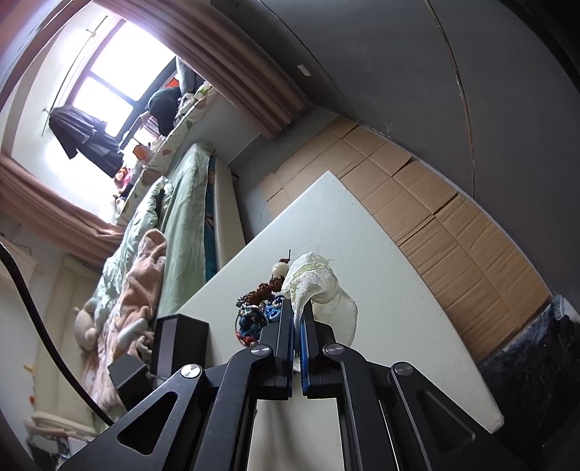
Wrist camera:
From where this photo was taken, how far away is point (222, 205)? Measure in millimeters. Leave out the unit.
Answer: 1056
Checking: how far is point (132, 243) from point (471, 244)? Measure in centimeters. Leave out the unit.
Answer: 128.8
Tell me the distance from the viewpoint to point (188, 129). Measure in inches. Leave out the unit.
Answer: 53.5
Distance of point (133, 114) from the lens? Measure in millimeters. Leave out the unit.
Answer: 1715
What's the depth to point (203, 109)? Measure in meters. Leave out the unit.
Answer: 1.294
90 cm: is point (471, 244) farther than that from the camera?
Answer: No.
